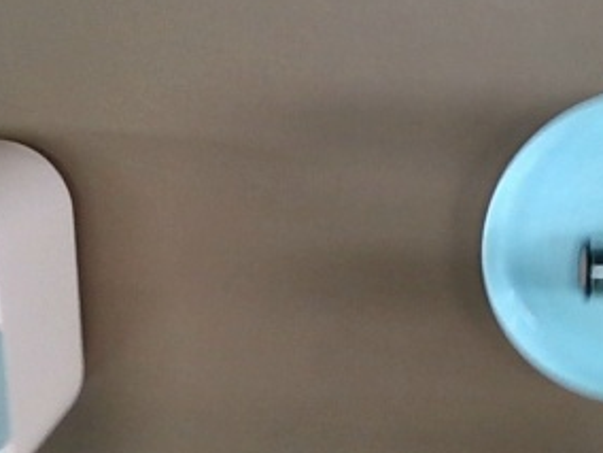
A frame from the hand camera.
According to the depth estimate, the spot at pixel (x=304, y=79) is 48.6 centimetres from the camera.
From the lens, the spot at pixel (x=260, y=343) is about 54.2 centimetres away.
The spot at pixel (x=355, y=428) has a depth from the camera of 54.4 centimetres.
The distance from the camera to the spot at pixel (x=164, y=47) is 50.0 centimetres.
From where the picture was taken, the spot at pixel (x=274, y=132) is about 49.9 centimetres away.
